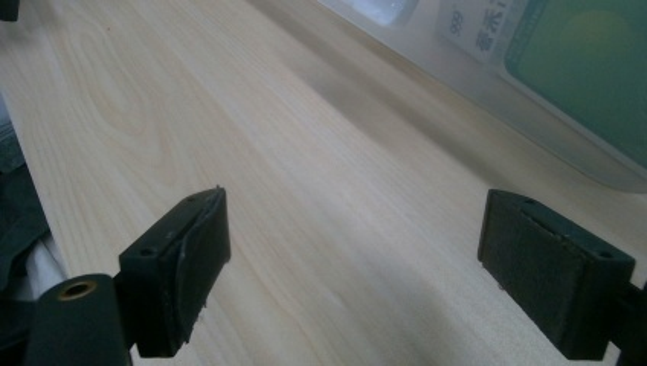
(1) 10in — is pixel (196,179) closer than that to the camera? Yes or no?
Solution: yes
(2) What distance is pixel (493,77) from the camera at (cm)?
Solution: roughly 18cm
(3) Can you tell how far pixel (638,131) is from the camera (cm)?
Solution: roughly 14cm
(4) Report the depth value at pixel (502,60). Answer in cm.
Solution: roughly 18cm
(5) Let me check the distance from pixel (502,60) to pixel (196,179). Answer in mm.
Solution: roughly 176mm
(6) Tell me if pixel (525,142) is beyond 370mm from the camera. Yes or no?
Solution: no
